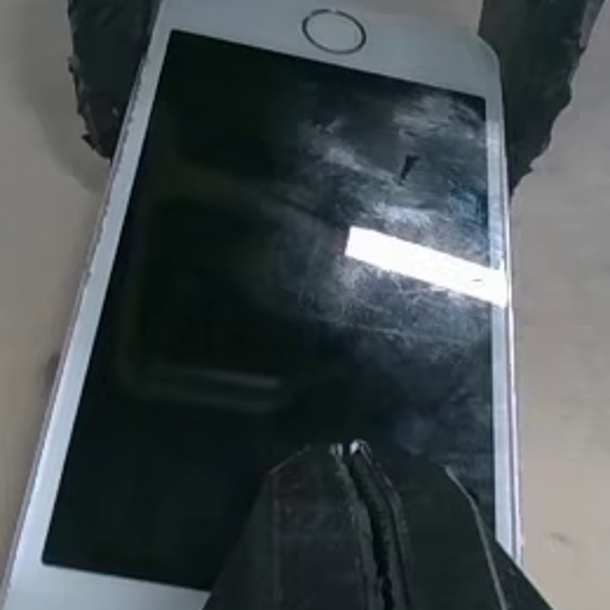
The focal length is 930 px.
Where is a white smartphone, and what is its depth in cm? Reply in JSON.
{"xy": [299, 275], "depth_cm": 11.6}
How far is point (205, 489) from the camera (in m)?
0.100
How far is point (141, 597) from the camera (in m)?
0.094
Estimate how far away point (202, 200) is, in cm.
12.1
